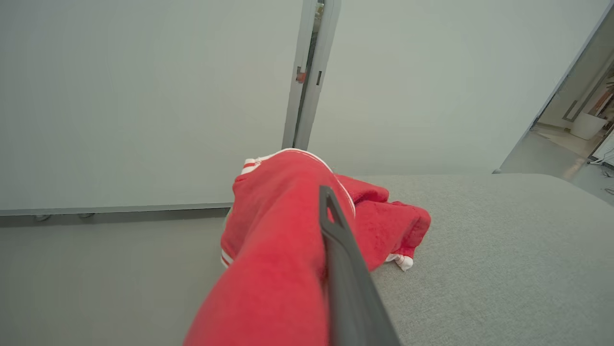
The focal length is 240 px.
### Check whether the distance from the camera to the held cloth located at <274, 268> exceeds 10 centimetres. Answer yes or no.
No.

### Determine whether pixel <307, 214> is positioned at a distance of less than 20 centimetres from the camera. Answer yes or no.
Yes.

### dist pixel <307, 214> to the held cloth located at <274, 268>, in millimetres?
Estimated: 26 millimetres.

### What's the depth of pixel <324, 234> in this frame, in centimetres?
Depth: 7.8 centimetres.

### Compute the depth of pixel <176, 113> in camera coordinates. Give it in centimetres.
I'd say 55.0 centimetres.

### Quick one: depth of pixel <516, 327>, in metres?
Approximately 0.244 metres.

